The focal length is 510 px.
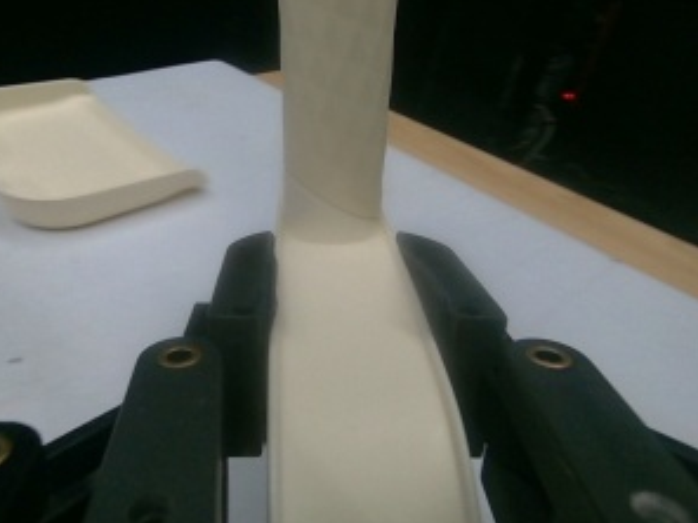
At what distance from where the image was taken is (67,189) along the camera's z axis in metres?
0.27

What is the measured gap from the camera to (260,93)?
0.44m

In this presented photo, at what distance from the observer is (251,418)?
7.7 cm

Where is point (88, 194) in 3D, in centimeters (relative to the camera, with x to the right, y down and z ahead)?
(-12.8, -3.3, 23.9)

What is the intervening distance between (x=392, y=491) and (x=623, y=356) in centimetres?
19.9

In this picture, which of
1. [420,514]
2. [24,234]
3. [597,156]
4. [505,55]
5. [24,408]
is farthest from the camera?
[597,156]

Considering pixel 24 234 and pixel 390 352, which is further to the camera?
pixel 24 234

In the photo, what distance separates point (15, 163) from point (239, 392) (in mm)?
290

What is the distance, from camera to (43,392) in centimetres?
16.9

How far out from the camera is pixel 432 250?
0.10 metres

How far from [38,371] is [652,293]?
0.924 ft

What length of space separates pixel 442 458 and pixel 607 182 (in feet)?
5.94

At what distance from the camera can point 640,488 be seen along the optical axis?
0.174ft

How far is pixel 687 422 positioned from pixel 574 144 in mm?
1734

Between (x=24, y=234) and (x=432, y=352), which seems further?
(x=24, y=234)

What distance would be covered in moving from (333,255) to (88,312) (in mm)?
148

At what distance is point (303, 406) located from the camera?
7.3 centimetres

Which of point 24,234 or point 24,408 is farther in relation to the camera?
point 24,234

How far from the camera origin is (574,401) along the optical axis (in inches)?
2.57

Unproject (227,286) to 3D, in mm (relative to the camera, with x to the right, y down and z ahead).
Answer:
(-21, 4, 86)

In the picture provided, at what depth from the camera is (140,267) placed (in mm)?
230

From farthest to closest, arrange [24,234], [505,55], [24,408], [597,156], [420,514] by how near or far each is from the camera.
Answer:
1. [597,156]
2. [505,55]
3. [24,234]
4. [24,408]
5. [420,514]

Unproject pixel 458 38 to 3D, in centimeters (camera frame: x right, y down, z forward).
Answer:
(27.0, -55.8, 131.6)
